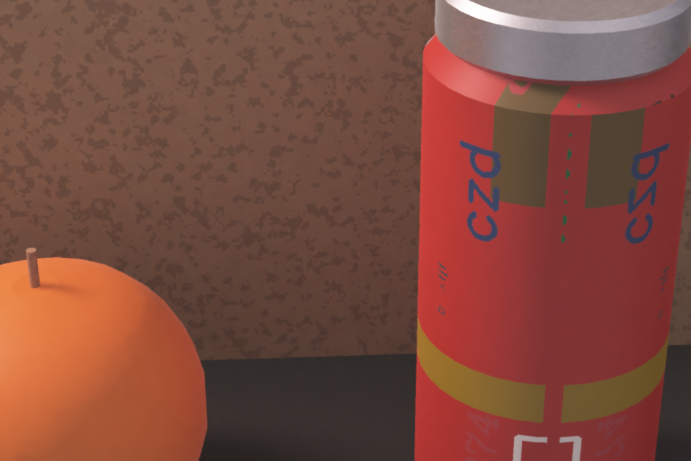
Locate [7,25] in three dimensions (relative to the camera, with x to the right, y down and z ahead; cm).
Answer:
(-9.4, -5.7, 44.2)

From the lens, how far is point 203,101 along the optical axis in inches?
17.97

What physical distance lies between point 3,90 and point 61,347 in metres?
0.104

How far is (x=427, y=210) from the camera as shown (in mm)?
383

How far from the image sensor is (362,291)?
0.490 meters

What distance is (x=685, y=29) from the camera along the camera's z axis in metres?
0.354

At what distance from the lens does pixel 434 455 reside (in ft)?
1.347

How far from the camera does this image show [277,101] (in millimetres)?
458

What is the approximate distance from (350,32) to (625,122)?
0.121 meters

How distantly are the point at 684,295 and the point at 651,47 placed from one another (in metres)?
0.168

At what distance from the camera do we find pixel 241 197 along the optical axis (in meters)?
0.472

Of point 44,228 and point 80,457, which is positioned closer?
point 80,457

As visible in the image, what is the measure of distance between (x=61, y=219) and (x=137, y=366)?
0.101 metres

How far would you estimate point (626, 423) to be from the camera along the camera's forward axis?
393 mm

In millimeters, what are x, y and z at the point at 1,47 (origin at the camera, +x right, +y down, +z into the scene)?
(-96, -51, 445)

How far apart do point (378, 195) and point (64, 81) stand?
3.87 inches

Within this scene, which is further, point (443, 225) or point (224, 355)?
point (224, 355)

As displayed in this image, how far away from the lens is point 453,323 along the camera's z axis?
0.385 m

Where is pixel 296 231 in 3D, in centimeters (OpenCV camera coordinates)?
(-1.5, 0.0, 47.9)

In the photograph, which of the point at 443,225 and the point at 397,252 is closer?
the point at 443,225

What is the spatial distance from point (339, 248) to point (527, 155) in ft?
0.456
